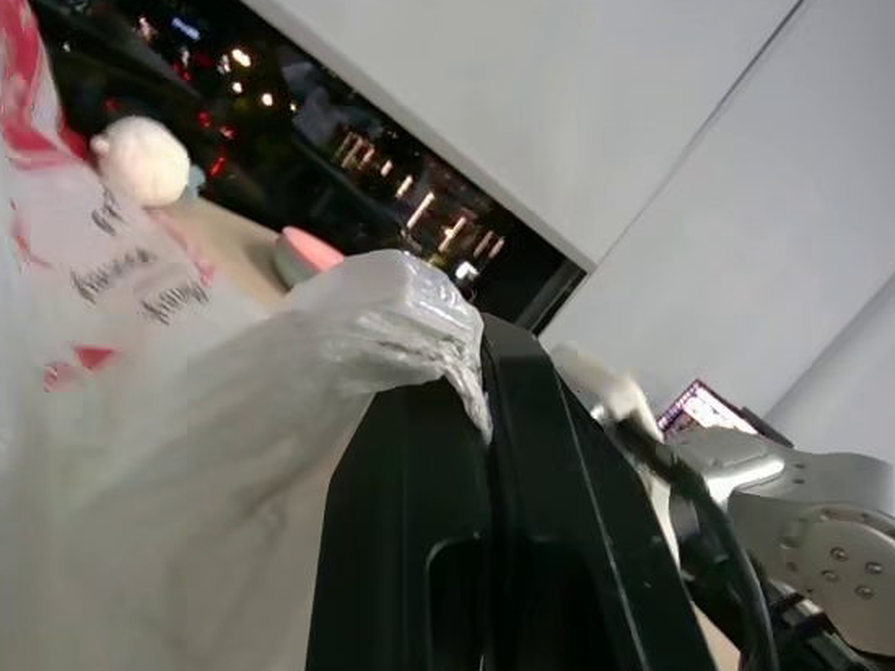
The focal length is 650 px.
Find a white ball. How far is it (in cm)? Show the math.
Location: (144, 162)
Endpoints: (107, 127), (177, 197)
Apparent size = sqrt((177 - 107)^2 + (197 - 127)^2) = 99 px
True size: about 8.8 cm
Distance from the camera = focal length * true size / apparent size = 650 * 8.8 / 99 = 57.8 cm
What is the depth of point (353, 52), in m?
0.93
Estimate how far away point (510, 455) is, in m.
0.06
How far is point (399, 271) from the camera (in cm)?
8.5
